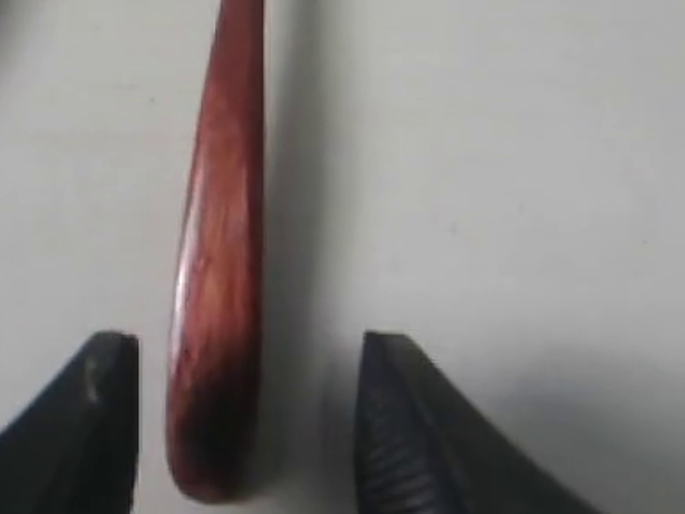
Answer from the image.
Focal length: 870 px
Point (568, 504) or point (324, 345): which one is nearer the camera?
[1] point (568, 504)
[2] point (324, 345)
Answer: 1
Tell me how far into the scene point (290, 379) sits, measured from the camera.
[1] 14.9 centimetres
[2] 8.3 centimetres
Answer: 1
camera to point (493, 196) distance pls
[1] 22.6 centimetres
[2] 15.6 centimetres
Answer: 2
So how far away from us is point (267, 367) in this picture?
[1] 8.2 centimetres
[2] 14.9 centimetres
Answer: 2
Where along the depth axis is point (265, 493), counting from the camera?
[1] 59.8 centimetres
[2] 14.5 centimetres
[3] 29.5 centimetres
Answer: 2
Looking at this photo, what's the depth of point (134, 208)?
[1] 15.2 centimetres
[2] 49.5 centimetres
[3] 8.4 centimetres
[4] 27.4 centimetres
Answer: 1
